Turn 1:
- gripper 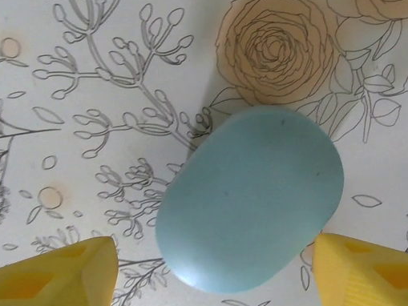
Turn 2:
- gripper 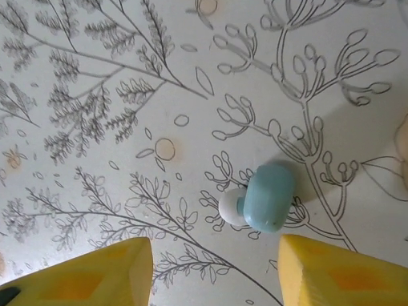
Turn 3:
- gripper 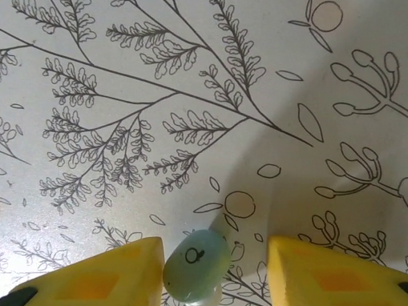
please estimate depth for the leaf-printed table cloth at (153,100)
Around 0.089 meters.
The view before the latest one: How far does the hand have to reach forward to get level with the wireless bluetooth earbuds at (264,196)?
Close to 0.009 meters.
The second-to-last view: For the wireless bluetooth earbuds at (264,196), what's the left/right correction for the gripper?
0.015 meters to the right or so.
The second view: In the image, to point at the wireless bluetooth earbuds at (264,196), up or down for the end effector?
Move the hand up.
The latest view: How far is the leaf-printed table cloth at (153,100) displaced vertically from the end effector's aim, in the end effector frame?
Should be 0.042 meters up.
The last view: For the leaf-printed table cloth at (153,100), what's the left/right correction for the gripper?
0.017 meters to the left, roughly.
